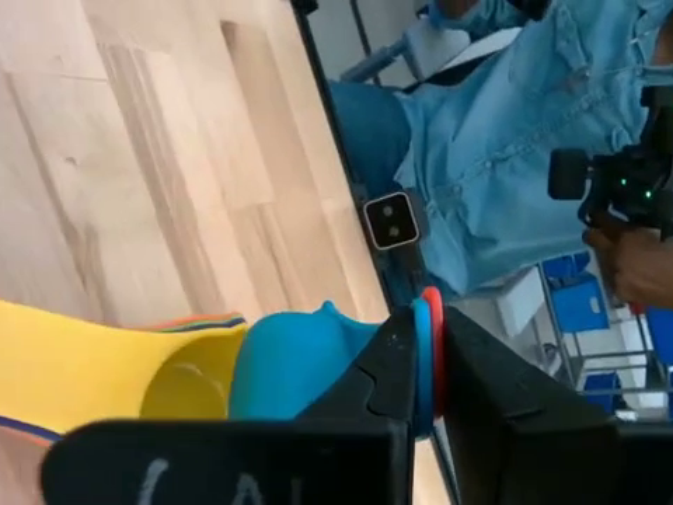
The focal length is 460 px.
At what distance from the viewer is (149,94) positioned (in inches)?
10.65

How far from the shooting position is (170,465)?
0.037m

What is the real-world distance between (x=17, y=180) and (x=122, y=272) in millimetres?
58

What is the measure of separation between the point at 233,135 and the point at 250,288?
103 millimetres

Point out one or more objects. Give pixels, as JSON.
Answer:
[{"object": "blue shirt", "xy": [504, 171]}]

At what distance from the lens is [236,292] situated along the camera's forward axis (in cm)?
28.6

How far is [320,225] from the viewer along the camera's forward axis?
1.190 feet

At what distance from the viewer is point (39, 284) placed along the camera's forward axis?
0.208 metres

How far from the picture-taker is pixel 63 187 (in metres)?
0.224

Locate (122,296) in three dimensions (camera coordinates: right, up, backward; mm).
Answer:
(-104, -22, -233)

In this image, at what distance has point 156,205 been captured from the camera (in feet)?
0.845

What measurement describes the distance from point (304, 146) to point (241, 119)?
0.062 metres

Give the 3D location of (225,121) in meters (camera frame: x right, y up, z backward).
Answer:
(-0.073, 0.087, -0.310)

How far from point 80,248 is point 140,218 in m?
0.035

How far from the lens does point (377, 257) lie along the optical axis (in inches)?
15.82

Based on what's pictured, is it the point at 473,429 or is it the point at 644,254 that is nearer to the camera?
the point at 473,429

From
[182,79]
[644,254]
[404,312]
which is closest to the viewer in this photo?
[404,312]

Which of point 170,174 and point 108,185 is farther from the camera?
point 170,174
